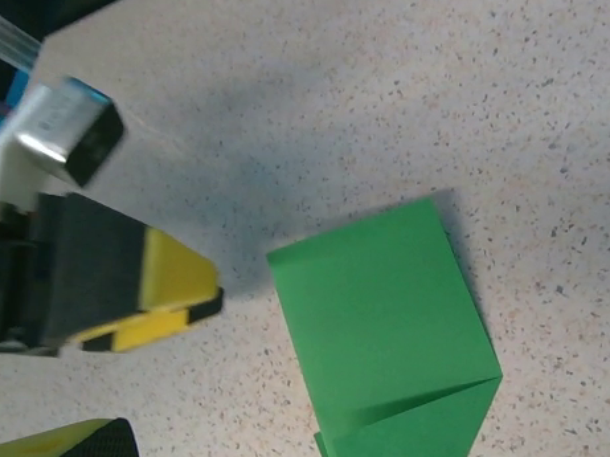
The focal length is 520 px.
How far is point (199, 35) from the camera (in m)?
0.530
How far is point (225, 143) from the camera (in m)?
0.444
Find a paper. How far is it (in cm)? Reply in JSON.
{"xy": [398, 363], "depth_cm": 27.3}
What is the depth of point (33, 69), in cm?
73.0
